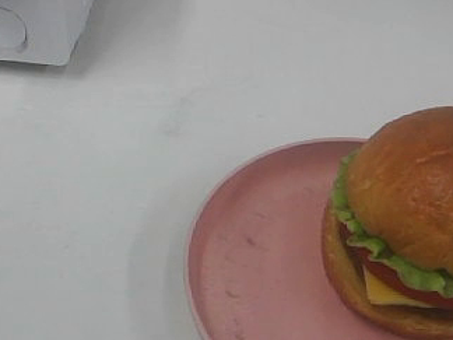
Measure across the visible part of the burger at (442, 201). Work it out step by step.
True span ≈ 12.2 cm
Edge pixels: (431, 337), (451, 107)
Span in pixels = √((451 − 431)² + (337 − 107)²) = 231 px
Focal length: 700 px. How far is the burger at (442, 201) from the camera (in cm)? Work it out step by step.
Distance = focal length × true span ÷ span in pixels = 700 × 12.2 ÷ 231 = 37.0 cm
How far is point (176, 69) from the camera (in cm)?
54.1
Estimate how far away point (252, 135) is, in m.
0.498
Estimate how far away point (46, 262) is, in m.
0.429
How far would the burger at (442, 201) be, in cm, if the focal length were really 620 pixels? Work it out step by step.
Distance = focal length × true span ÷ span in pixels = 620 × 12.2 ÷ 231 = 32.7 cm
